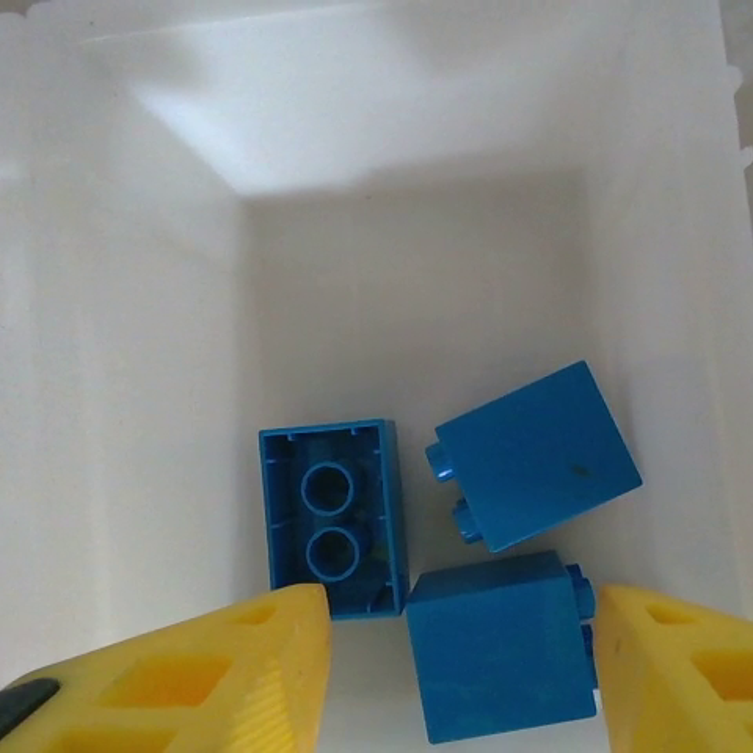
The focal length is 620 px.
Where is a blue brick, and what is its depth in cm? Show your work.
Pixel: (330, 477)
Edges: (327, 425), (342, 617)
Apparent span = sqrt((342 - 327)^2 + (617 - 425)^2) = 193 px
Real span ≈ 4.7 cm
Distance = focal length * real span / apparent span = 620 * 4.7 / 193 = 15.1 cm
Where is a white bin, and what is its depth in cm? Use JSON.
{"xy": [272, 212], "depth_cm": 17.9}
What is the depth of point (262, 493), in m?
0.161
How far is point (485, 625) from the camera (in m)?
0.139
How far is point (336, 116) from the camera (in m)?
0.139
